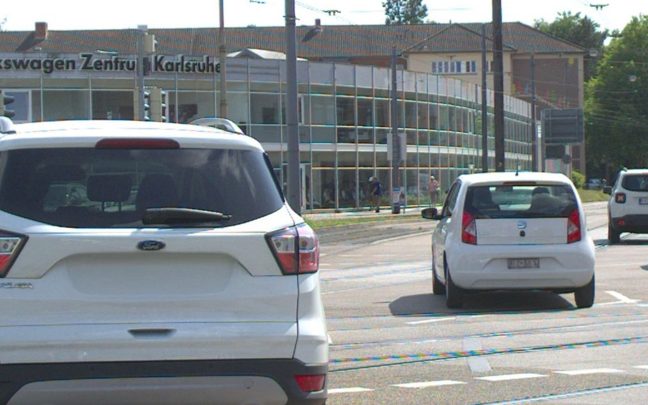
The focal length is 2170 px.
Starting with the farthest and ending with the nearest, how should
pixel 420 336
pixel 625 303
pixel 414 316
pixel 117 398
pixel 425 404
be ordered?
pixel 625 303
pixel 414 316
pixel 420 336
pixel 425 404
pixel 117 398

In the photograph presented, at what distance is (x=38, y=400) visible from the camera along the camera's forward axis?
338 inches

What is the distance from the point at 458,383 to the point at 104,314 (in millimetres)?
6535

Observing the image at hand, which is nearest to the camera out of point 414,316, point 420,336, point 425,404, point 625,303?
point 425,404

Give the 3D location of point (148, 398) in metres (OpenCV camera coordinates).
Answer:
(-0.70, 0.78, 8.68)

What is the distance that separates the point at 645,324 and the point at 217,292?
12.4 metres

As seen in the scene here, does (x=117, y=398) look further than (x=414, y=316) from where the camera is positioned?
No

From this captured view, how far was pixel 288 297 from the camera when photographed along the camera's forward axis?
893cm

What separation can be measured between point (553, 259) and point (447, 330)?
2.98m

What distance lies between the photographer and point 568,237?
2280 centimetres

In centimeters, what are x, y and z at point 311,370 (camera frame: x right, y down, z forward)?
(-5, 69, 891)

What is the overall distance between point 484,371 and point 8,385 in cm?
752

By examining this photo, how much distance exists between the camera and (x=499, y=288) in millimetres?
22779

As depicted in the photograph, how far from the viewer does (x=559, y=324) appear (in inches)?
822

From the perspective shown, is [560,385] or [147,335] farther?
[560,385]

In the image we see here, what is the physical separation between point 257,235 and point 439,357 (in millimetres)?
8526

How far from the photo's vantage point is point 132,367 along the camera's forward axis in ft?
28.5

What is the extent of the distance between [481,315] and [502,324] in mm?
1554

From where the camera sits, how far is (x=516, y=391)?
14385 mm

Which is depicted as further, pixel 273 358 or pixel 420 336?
pixel 420 336

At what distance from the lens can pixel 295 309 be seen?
29.2ft

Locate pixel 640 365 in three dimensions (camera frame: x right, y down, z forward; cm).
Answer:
(235, 120, 1610)

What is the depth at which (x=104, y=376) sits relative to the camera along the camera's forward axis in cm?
865
